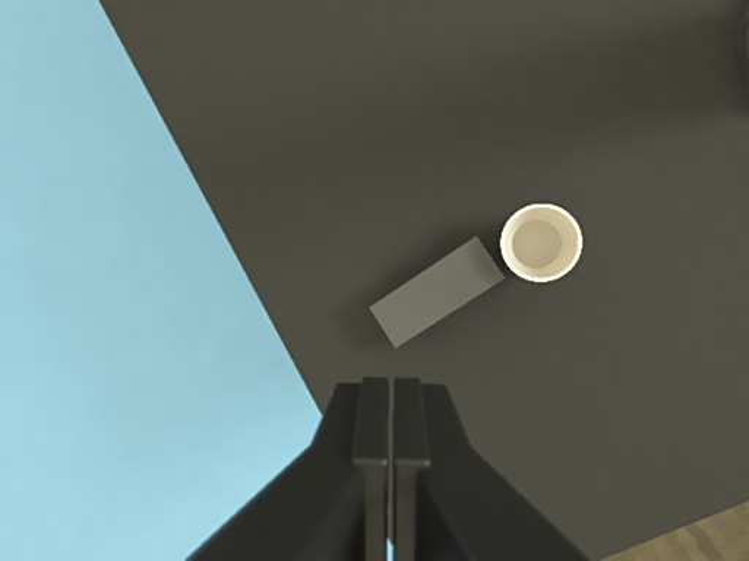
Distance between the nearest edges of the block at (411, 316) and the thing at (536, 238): 8 millimeters
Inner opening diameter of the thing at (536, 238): 45 millimeters
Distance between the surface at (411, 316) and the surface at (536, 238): 102 millimeters
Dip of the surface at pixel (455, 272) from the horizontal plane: 0°
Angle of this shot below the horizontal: 76°
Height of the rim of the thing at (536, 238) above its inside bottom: 42 millimeters
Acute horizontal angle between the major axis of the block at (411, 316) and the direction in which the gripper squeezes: 34°
